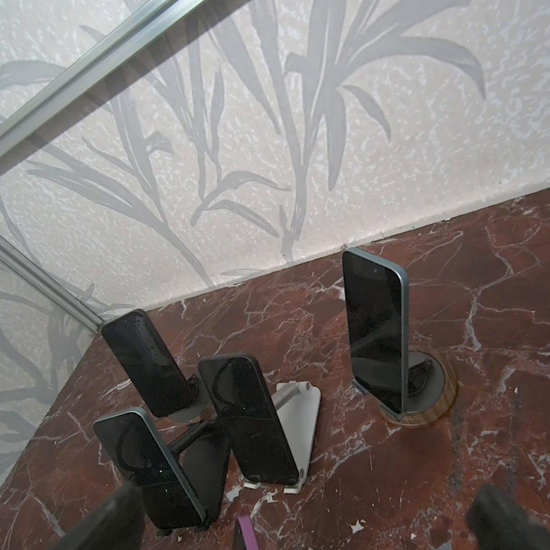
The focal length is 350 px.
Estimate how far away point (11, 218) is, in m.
0.728
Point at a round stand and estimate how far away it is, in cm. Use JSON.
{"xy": [429, 404], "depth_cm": 35.5}
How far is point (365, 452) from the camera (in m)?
0.367
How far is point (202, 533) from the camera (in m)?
0.396
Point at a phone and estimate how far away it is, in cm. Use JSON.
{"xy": [231, 374], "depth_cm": 33.6}
